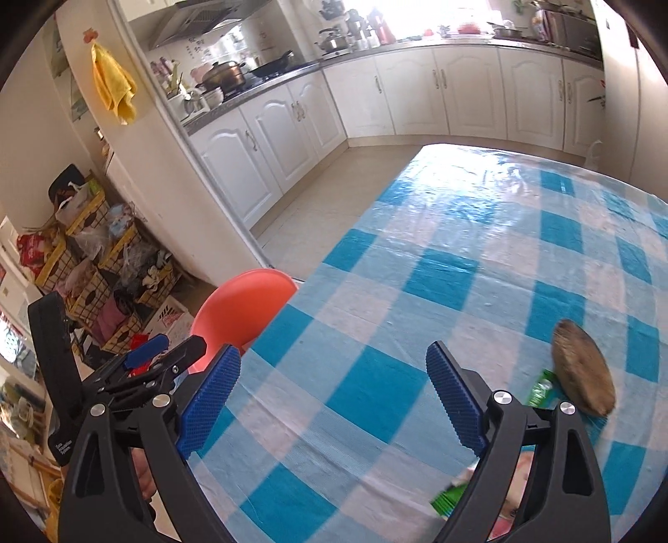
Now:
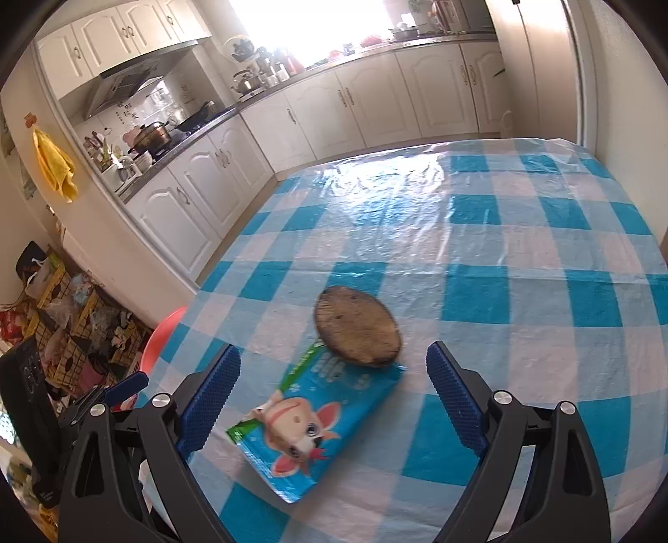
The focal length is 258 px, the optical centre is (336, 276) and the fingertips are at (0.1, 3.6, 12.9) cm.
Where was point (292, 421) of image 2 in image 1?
[523, 478]
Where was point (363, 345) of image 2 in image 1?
[599, 395]
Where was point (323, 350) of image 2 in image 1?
[554, 395]
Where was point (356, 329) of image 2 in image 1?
[593, 377]
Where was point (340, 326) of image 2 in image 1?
[585, 373]
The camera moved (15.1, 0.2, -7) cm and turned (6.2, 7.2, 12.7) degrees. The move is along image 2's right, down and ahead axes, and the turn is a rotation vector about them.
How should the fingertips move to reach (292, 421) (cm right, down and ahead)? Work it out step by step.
Match in image 1: (523, 478)
Lens distortion: too large to triangulate
Depth by eye ≈ 15.4 cm
Right of the camera ≈ -2.9 cm
Down from the camera ≈ 9.8 cm
Offset = (right, down, depth) - fingertips = (-2.9, 9.8, 15.4) - (0.1, 3.6, 12.9) = (-3.0, 6.2, 2.5) cm
Is that point where the fingertips would close? no
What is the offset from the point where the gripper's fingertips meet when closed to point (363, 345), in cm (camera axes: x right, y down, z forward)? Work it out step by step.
Match in image 1: (599, 395)
Lens distortion: too large to triangulate
Depth by eye ≈ 16.5 cm
Right of the camera = (x - centre x) * depth / focal length = (363 - 336) * 16.5 / 258 = 1.7 cm
Down from the camera = (y - centre y) * depth / focal length = (345 - 276) * 16.5 / 258 = 4.4 cm
Offset = (right, down, depth) - fingertips = (1.7, 4.4, 16.5) - (0.1, 3.6, 12.9) = (1.6, 0.8, 3.6) cm
Is that point where the fingertips would close? no
